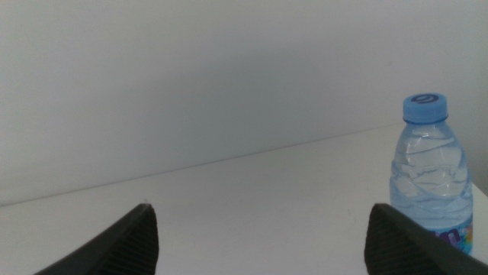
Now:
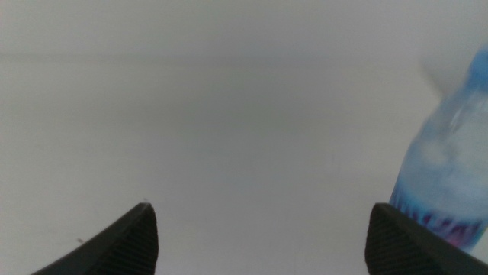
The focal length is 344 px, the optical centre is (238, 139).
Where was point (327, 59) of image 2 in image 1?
[332, 129]
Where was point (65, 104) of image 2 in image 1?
[122, 211]
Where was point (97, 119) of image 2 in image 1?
hidden
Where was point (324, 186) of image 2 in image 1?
[348, 232]
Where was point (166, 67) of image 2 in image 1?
[199, 164]
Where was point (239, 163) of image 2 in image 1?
[273, 228]
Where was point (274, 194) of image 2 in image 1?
[306, 247]
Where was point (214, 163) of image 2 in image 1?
[252, 232]
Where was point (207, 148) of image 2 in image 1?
[243, 221]
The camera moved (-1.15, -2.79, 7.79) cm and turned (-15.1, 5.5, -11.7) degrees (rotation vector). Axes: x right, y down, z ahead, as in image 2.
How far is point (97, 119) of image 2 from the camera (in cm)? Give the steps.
Same point in image 1: hidden, so can't triangulate
Depth by eye ≈ 43.9 cm
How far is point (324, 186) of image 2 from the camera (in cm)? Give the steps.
Same point in image 1: (348, 232)
Lens distortion: small
With the camera's turn undone = (348, 232) rotated by (15.1, -5.5, 11.7) degrees = (298, 154)
Disparity in y = 154 - 186 = -32 px
Pixels from centre = 154 - 139 = 15 px
Depth = (focal length · move down - pixels from centre · move ahead) / disparity = (344 · (-2.79) - 15 · 7.79) / (-32) = (-959.76 - 116.85) / (-32) = -1076.61 / (-32) = 33.6 cm
